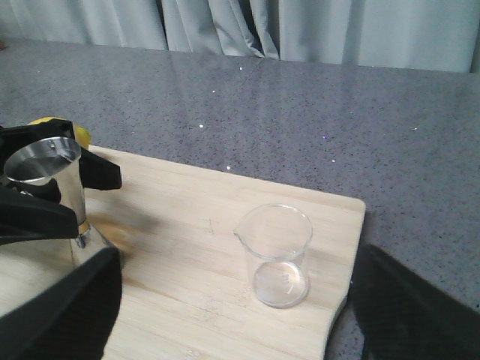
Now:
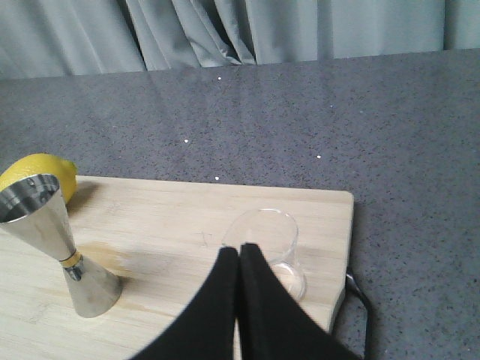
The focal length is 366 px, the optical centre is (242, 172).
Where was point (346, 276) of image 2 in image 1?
[350, 283]
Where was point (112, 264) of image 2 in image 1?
[116, 237]
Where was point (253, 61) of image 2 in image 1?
[277, 56]
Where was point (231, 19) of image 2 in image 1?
[261, 9]
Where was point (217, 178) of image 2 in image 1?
[228, 167]
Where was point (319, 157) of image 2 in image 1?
[333, 161]
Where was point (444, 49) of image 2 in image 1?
[470, 71]
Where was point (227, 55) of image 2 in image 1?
[252, 46]
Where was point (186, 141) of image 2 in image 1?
[201, 126]
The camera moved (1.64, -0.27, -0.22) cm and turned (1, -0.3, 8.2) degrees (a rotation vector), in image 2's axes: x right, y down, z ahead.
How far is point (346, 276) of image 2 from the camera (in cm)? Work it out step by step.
Match in image 1: (350, 283)
Lens distortion: small
Without the rotation = (350, 283) rotated by (-1, 0.3, -8.2) degrees = (368, 273)
Parallax in x = 368 - 346 = 22 px
Pixels from centre = 368 - 242 = 126 px
Depth = (focal length * move right - pixels from centre * move ahead) / parallax = (366 * 1.64 - 126 * (-0.22)) / 22 = (600.24 - (-27.72)) / 22 = 627.96 / 22 = 28.5 cm
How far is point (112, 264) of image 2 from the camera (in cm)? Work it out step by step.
Match in image 1: (116, 237)
Lens distortion: small
Without the rotation = (116, 237) rotated by (-1, 0.3, -8.2) degrees = (129, 261)
Parallax in x = 129 - 112 = 17 px
Pixels from centre = 129 - 242 = -113 px
Depth = (focal length * move right - pixels from centre * move ahead) / parallax = (366 * 1.64 - (-113) * (-0.22)) / 17 = (600.24 - 24.86) / 17 = 575.38 / 17 = 33.8 cm
